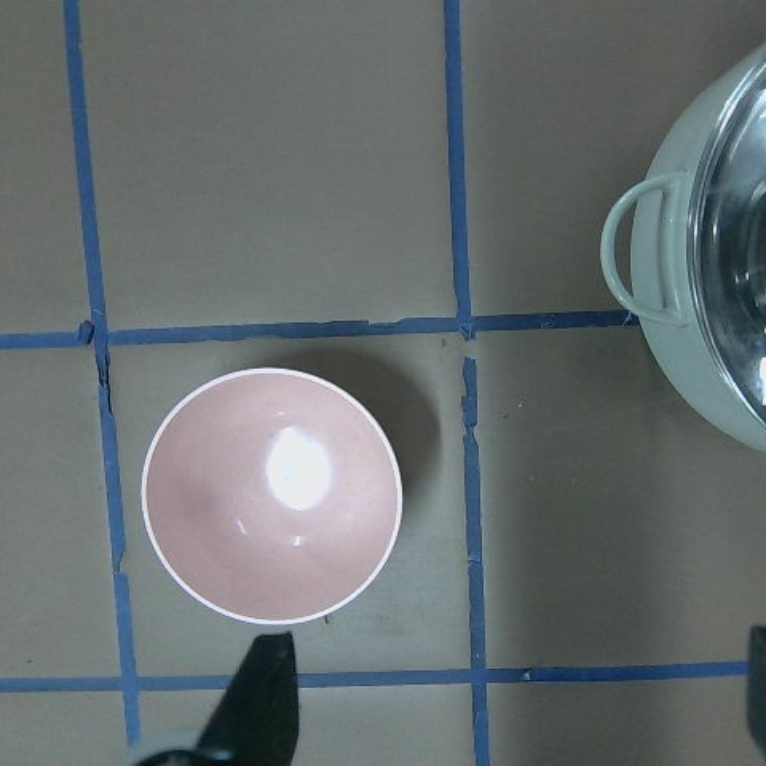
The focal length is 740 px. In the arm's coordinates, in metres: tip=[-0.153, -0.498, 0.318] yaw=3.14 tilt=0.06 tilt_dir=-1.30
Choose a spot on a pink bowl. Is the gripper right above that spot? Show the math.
Pink bowl: pixel (272, 482)
Spot straight below the gripper: (491, 447)
Offset right in the image ~ -0.142 m
Offset up in the image ~ -0.018 m
Image right, in the arm's axes = (cos(yaw), sin(yaw)) = (cos(3.14), sin(3.14)) = (-1.000, 0.002)
Image up, in the arm's axes = (-sin(yaw), cos(yaw)) = (-0.002, -1.000)
Move = offset right * image right + offset up * image up = -0.142 * (-1.000, 0.002) + (-0.018) * (-0.002, -1.000) = (0.142, 0.018) m
Goal = tip + move = (-0.153, -0.498) + (0.142, 0.018) = (-0.011, -0.480) m
Length of the move = sqrt(0.142**2 + 0.018**2) = 0.143 m
Lined up (within 0.02 m)? 0.143 >= 0.02, so no
